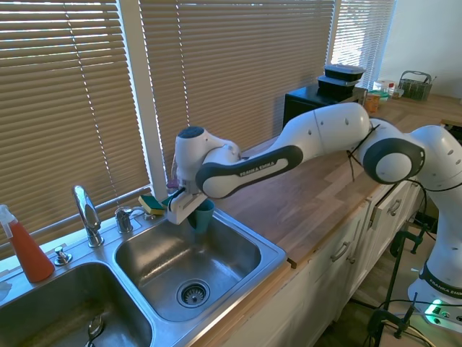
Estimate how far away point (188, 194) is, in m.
0.828
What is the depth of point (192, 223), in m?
0.944
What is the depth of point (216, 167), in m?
0.685
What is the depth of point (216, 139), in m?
0.770
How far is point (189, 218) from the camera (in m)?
0.932
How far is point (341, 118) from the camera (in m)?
0.645
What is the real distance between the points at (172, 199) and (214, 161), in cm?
17.9
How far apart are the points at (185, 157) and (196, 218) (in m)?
0.264
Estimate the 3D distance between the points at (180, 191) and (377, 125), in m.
0.524
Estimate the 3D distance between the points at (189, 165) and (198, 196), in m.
0.147
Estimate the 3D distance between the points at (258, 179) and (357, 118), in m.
0.258
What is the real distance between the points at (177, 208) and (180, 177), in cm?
8.6
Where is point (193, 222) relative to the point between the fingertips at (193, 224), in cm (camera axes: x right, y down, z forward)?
0.6, -1.2, -2.8
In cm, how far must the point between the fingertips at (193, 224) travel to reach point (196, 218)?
3.2
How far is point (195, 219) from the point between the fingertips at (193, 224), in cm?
3.5
